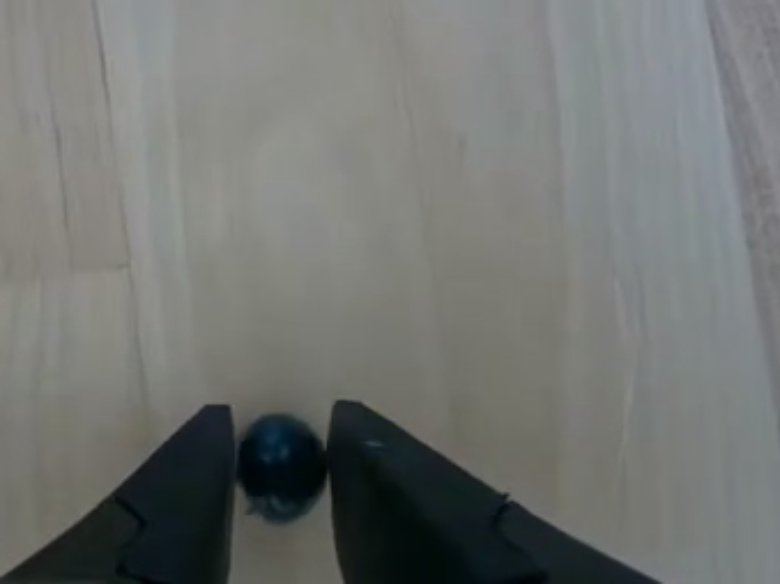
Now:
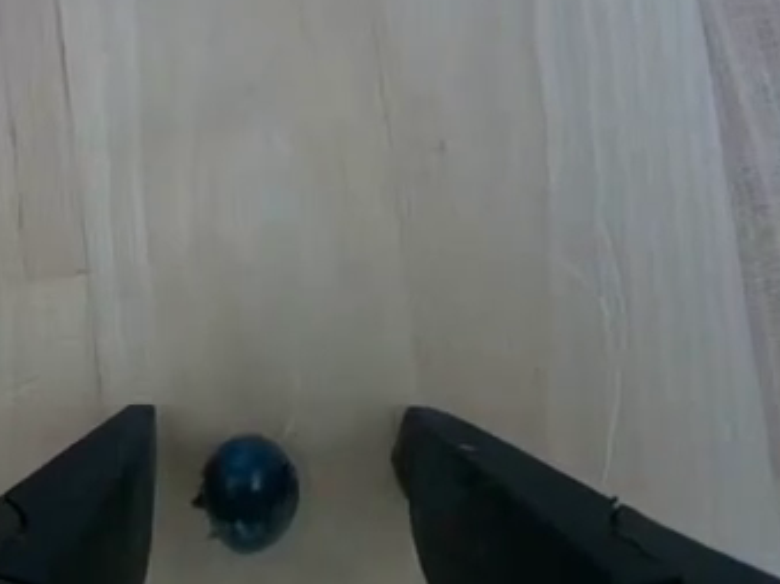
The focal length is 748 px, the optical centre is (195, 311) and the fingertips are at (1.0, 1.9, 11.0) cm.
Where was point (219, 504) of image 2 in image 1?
[253, 480]
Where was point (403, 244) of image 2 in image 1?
[426, 239]
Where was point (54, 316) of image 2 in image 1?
[97, 308]
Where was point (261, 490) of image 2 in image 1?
[292, 466]
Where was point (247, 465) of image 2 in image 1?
[277, 442]
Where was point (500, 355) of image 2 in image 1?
[518, 343]
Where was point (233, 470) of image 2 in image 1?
[264, 447]
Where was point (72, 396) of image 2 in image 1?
[116, 386]
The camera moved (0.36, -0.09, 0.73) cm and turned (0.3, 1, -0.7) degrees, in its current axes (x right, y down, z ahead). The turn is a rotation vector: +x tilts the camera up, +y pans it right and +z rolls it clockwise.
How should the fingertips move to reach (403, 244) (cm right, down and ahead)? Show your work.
Match in image 1: (426, 239)
Lens distortion: small
Without the rotation = (426, 239) rotated by (-0.3, -1, 0.7) degrees = (413, 246)
Shift in x = 413 - 403 = 10 px
Pixels from centre = 413 - 195 = 218 px
Depth = (focal length × move right - pixels from centre × move ahead) / shift = (748 × 0.36 - 218 × 0.73) / 10 = (269.28 - 159.14) / 10 = 110.14 / 10 = 11.0 cm
Right of the camera = (x - centre x) × depth / focal length = (403 - 195) × 11.0 / 748 = 3.1 cm
Down from the camera = (y - centre y) × depth / focal length = (244 - 311) × 11.0 / 748 = -1.0 cm
Offset = (right, down, depth) - fingertips = (3.1, -1.0, 11.0) - (1.0, 1.9, 11.0) = (2.1, -2.9, 0.0) cm
Between the fingers? no
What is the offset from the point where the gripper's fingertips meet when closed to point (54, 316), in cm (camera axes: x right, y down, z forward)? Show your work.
Match in image 1: (97, 308)
Lens distortion: small
Without the rotation = (97, 308) rotated by (-0.3, -1, 0.7) degrees = (84, 311)
Shift in x = 84 - 54 = 30 px
Pixels from centre = 84 - 195 = -111 px
Depth = (focal length × move right - pixels from centre × move ahead) / shift = (748 × 0.36 - (-111) × 0.73) / 30 = (269.28 - (-81.03)) / 30 = 350.31 / 30 = 11.7 cm
Right of the camera = (x - centre x) × depth / focal length = (54 - 195) × 11.7 / 748 = -2.2 cm
Down from the camera = (y - centre y) × depth / focal length = (316 - 311) × 11.7 / 748 = 0.1 cm
Offset = (right, down, depth) - fingertips = (-2.2, 0.1, 11.7) - (1.0, 1.9, 11.0) = (-3.2, -1.8, 0.7) cm
Between the fingers? maybe
